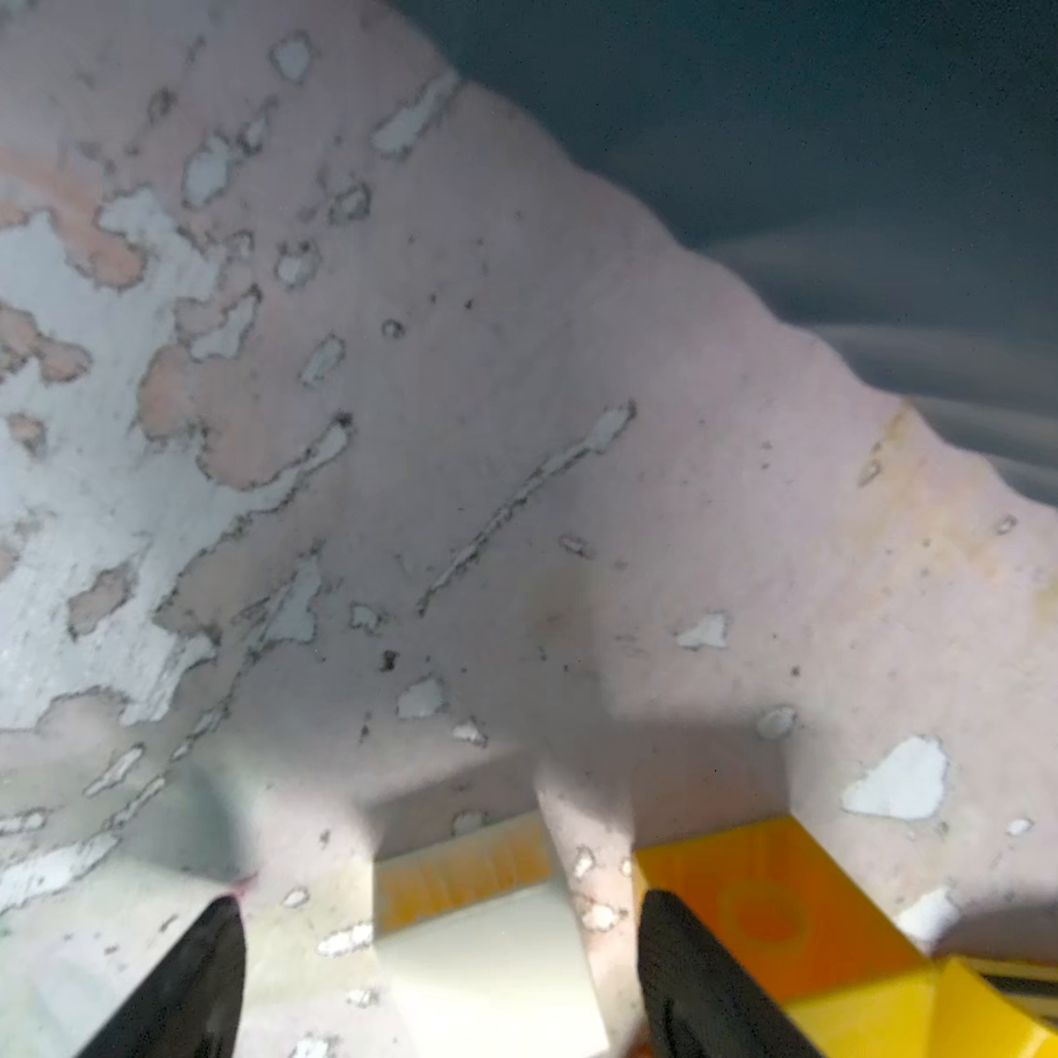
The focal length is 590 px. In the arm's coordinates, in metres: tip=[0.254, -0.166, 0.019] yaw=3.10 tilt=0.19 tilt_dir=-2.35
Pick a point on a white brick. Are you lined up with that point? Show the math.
White brick: pixel (486, 972)
Spot straight below the gripper: (435, 919)
Gap right in the image ≈ 0.008 m
Gap up in the image ≈ -0.009 m
Image right, in the arm's axes = (cos(yaw), sin(yaw)) = (cos(3.10), sin(3.10)) = (-0.999, 0.042)
Image up, in the arm's axes = (-sin(yaw), cos(yaw)) = (-0.042, -0.999)
Move = gap right × image right + gap up × image up = 0.008 × (-0.999, 0.042) + (-0.009) × (-0.042, -0.999) = (-0.008, 0.009) m
Target = tip + move = (0.254, -0.166) + (-0.008, 0.009) = (0.246, -0.157) m
Distance to move = √((-0.008)² + 0.009²) = 0.012 m
Lined up (within 0.02 m)? 0.012 < 0.02, so yes
